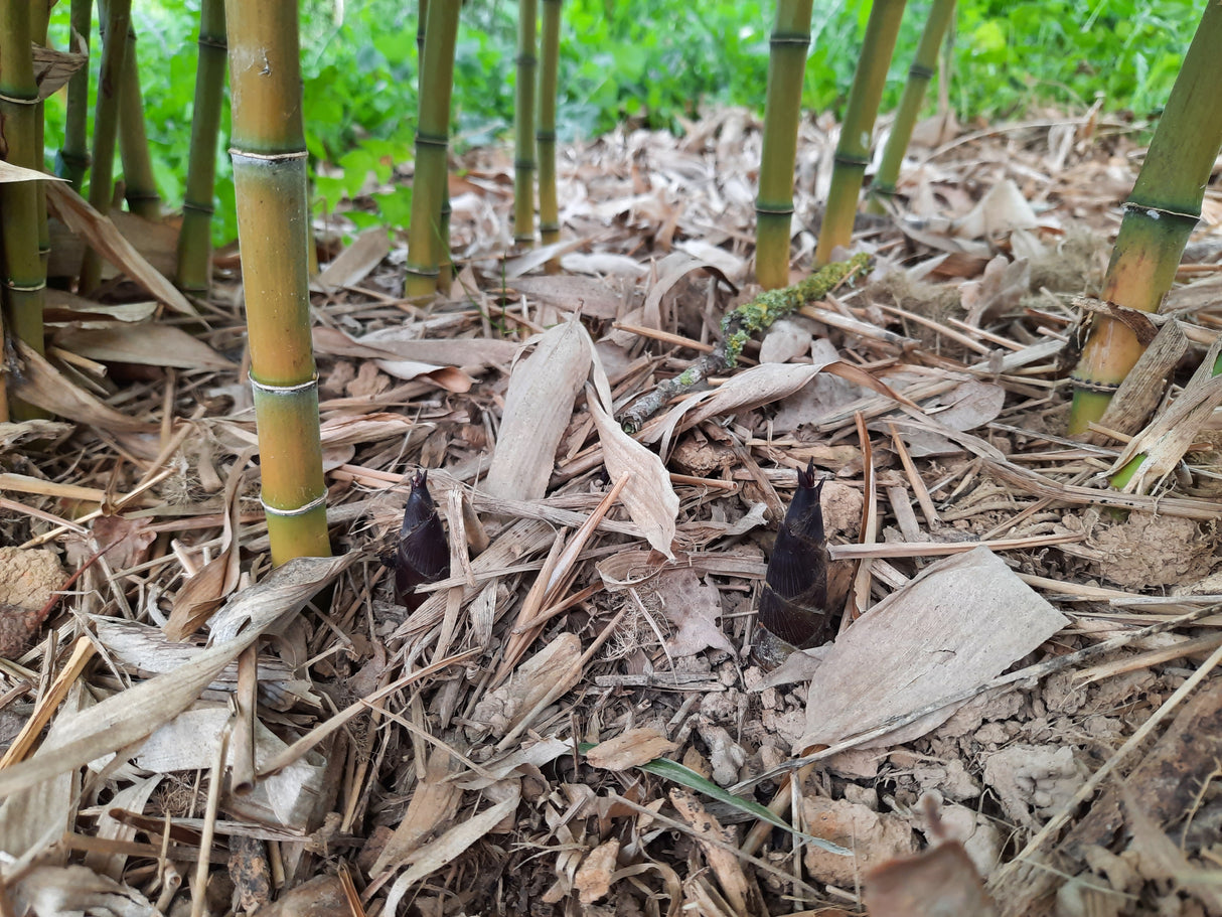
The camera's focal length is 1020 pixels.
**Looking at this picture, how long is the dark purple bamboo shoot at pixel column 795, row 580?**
close to 9.6 centimeters

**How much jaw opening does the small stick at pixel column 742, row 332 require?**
Looks like 2.1 centimeters.

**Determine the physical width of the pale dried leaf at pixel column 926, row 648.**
6.2 centimeters wide.

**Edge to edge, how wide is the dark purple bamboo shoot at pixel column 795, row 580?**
2.8 centimeters, roughly.

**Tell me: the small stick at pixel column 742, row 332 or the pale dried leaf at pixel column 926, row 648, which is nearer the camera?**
It looks like the pale dried leaf is nearer.

